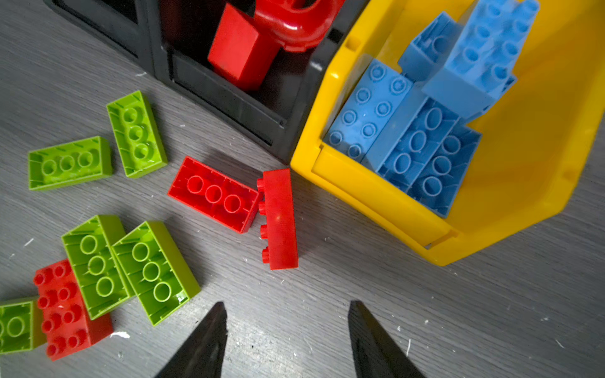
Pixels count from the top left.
Which thirds line could the red studded plastic brick at x=74, y=332 reach without crossing the centre of the frame: left or right?
Answer: Left.
To shove the red studded plastic brick at x=74, y=332 toward the middle of the image, which side of it do you press on, left or right?
Answer: Left.
To slide the blue lego at x=404, y=147 toward the centre of the photo, which side of it should you push on, right or left?
Answer: Right.
A caption banner slides in from one edge of the photo. From which edge, top or bottom, must it come to cover the blue lego at x=404, y=147 before the red studded plastic brick at x=74, y=332?
Answer: Top.
Were the photo reflected across its horizontal midline, where would the blue lego at x=404, y=147 end up, left or right?
Answer: Right.
